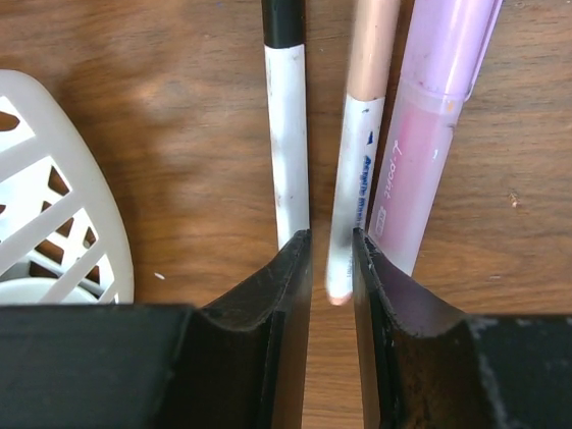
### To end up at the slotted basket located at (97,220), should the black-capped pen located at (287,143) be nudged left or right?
left

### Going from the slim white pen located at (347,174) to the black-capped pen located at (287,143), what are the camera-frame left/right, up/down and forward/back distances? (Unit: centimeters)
2.1 to the left; 1.1 up; 0.2 back

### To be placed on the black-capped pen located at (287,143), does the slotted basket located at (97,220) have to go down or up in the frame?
up

